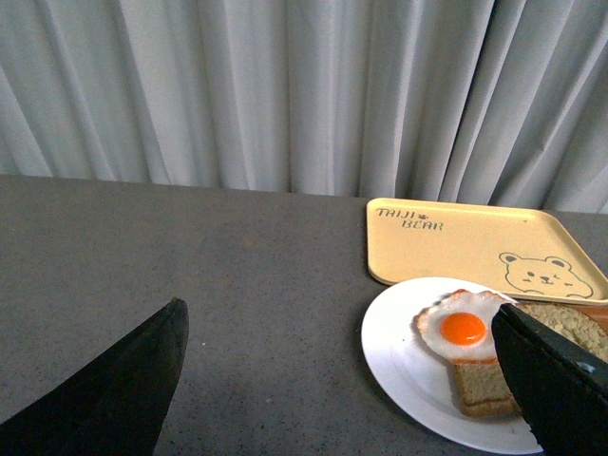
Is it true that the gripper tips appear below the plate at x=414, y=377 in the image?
No

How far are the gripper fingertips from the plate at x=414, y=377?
About 30.2 centimetres

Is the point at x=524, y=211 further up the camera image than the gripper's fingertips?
Yes

